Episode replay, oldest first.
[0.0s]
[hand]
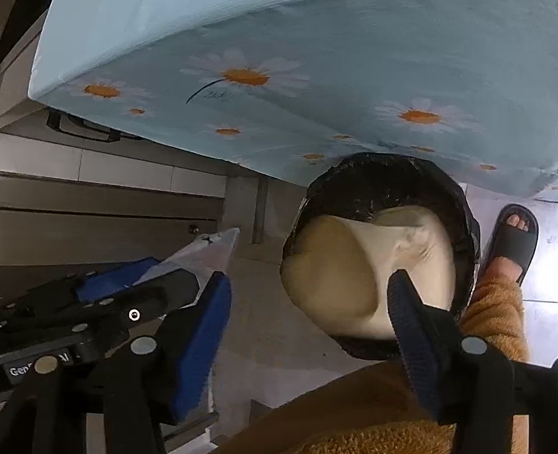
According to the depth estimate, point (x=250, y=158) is 0.415 m from the camera.
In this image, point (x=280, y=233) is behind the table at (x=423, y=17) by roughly 1.003 m.
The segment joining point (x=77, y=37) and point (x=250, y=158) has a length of 0.274 m.
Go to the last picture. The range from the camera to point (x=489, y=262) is 0.719 m.
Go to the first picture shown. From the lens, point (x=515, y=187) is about 0.347 m away.
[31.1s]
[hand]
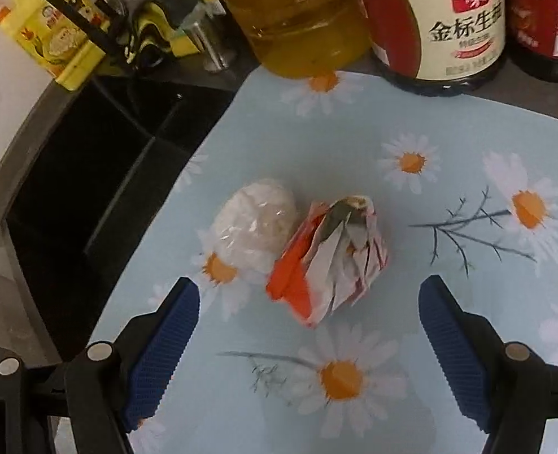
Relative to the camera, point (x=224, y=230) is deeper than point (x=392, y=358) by 0.025 m.
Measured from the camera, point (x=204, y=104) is 0.349 m away.
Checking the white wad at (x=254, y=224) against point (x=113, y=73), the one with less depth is the white wad at (x=254, y=224).
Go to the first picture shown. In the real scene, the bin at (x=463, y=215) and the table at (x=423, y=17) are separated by 0.324 m, point to point.
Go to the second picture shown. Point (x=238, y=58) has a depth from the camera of 0.310 m.
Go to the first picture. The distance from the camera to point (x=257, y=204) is 1.122 m.
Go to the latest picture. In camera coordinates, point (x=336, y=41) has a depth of 0.228 m.
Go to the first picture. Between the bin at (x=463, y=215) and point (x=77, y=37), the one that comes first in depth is point (x=77, y=37).
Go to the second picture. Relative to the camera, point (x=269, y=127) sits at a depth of 0.253 m.
